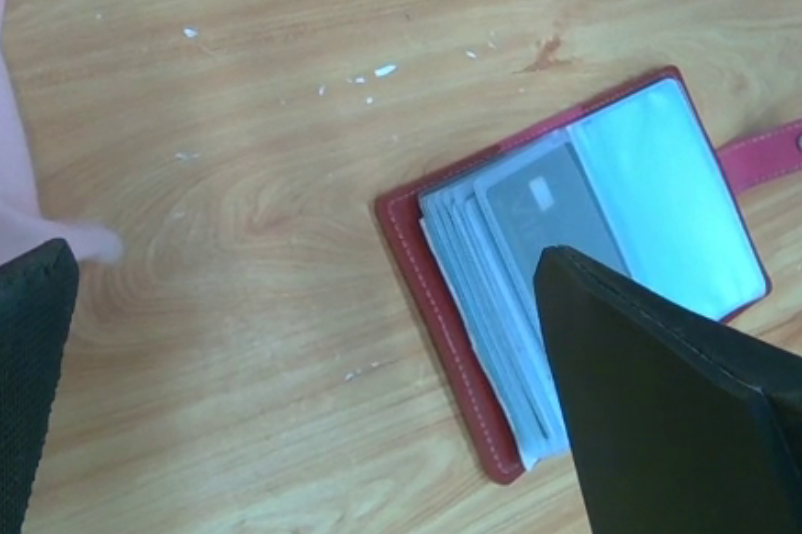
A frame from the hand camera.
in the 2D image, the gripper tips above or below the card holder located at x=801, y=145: Below
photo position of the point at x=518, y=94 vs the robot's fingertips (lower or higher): Higher
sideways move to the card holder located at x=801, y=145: Right by 8.1 inches
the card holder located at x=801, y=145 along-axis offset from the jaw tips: 5.5 inches
